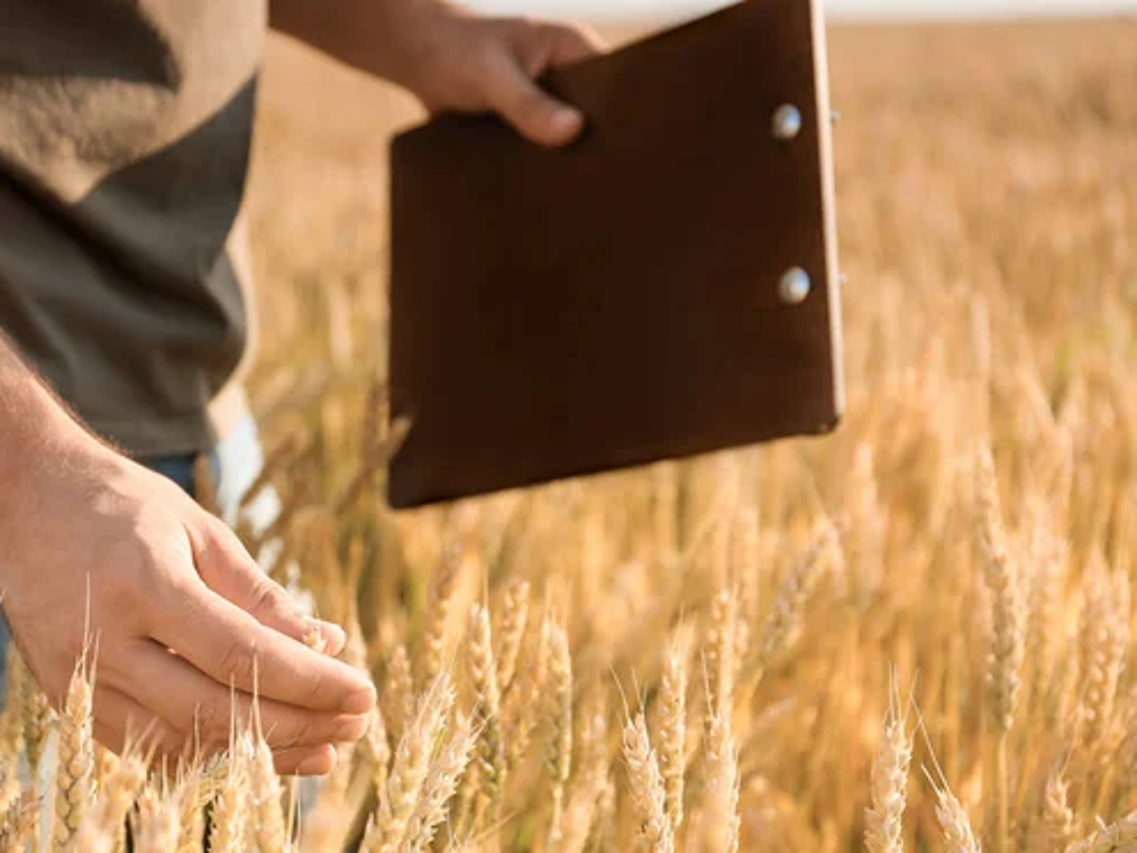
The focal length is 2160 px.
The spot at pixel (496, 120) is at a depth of 46.1 inches.
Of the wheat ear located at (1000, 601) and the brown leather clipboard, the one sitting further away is the brown leather clipboard.
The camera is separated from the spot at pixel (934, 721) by 42.3 inches.
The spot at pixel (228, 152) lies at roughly 42.5 inches from the camera.
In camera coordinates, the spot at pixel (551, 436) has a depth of 44.4 inches.
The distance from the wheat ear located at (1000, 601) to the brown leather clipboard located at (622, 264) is 11.0 inches.
